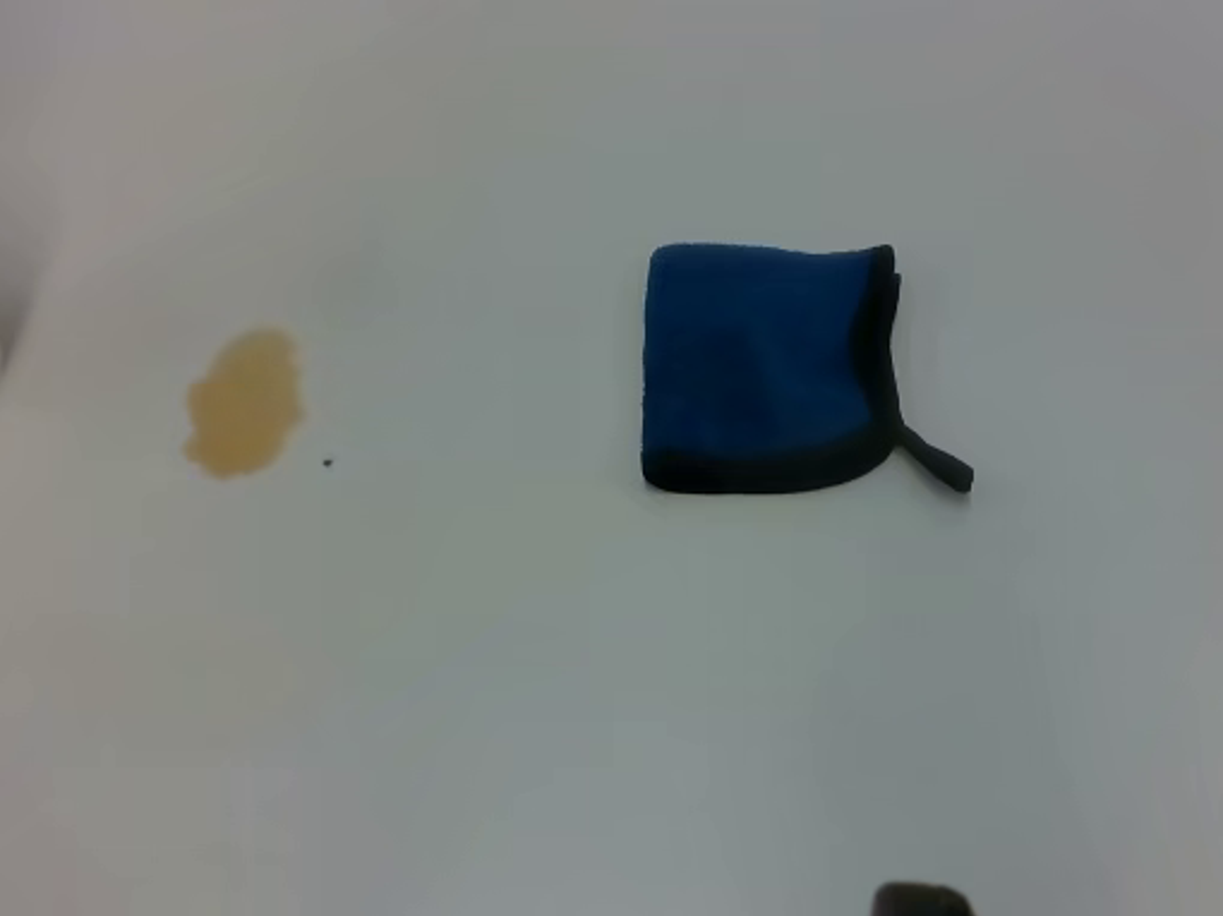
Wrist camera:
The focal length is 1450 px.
Would you mind estimating how wide the stain near (243, 406) is?
About 4.5 cm

At what distance from the camera does the stain near (243, 406) appear?
About 61.6 cm

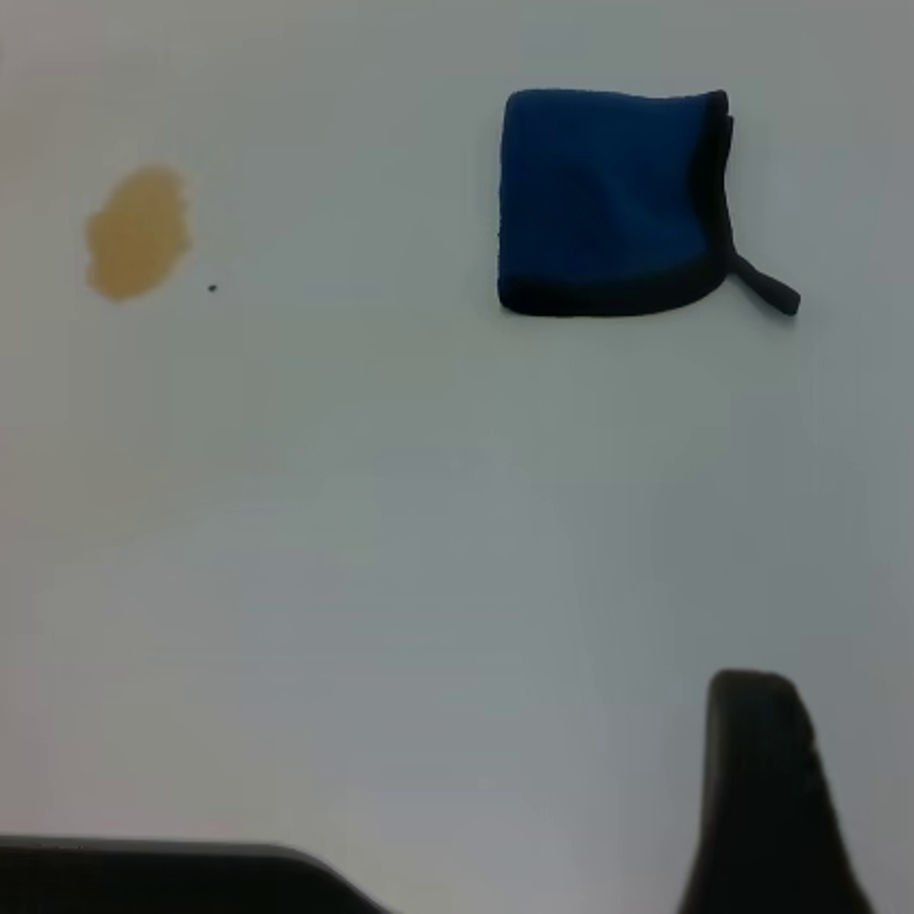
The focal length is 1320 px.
At what distance from the camera does the blue rag appear?
About 59.5 cm

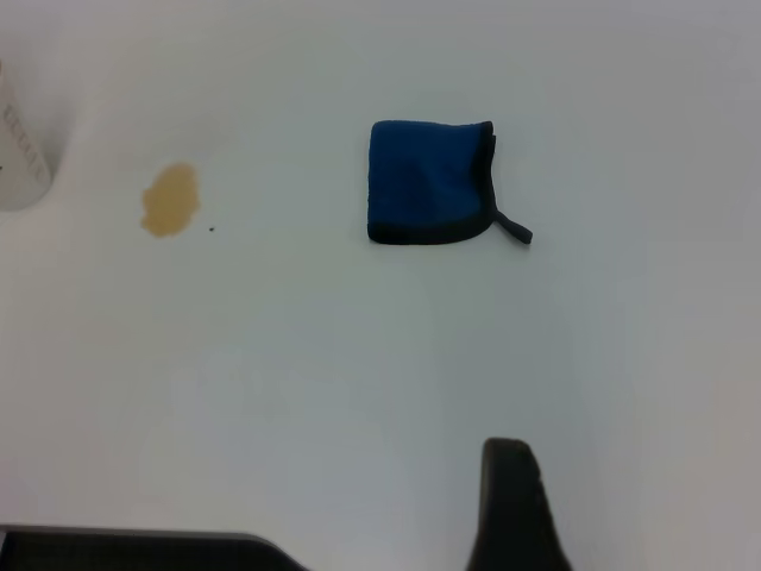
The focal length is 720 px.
At what distance from the camera does the stain near (170, 201) appear?
About 61.6 cm

